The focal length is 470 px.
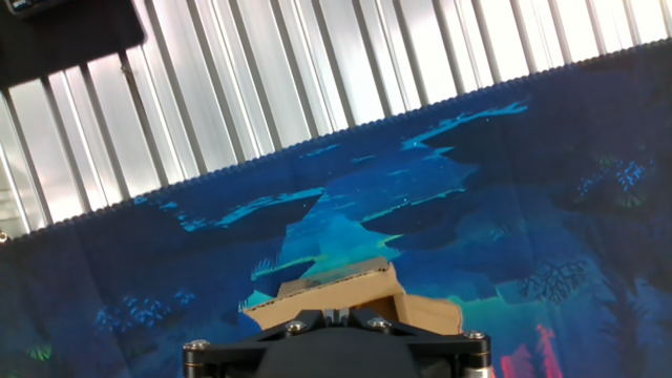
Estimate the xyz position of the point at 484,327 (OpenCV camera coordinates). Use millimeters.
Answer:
(155, 141, 512)

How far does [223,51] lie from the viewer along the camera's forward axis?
1.576 feet

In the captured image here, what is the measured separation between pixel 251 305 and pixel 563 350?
1.119ft

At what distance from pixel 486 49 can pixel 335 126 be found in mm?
178

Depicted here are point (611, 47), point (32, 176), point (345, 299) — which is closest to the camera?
point (345, 299)

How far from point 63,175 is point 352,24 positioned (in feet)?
1.076

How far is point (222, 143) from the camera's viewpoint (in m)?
0.484

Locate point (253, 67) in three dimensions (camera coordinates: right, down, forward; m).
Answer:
(-0.088, -0.130, 0.483)

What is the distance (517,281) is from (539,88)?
20.7 cm

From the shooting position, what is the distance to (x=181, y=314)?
48.7 cm

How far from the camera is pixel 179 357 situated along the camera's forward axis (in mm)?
488

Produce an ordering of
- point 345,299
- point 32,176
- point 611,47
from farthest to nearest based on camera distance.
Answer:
point 611,47
point 32,176
point 345,299

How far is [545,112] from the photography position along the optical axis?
19.94 inches

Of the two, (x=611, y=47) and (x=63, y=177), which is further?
(x=611, y=47)

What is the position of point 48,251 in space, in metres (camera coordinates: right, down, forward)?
(-0.290, 0.056, 0.474)

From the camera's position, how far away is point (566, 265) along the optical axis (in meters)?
0.515

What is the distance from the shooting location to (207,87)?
0.481 metres

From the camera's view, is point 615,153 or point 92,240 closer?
point 92,240

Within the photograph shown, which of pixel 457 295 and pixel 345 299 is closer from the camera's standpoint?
pixel 345 299

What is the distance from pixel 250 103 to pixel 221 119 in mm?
34

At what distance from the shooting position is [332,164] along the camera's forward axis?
49.3 centimetres

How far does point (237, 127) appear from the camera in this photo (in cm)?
48.5

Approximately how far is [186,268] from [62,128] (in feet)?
0.606
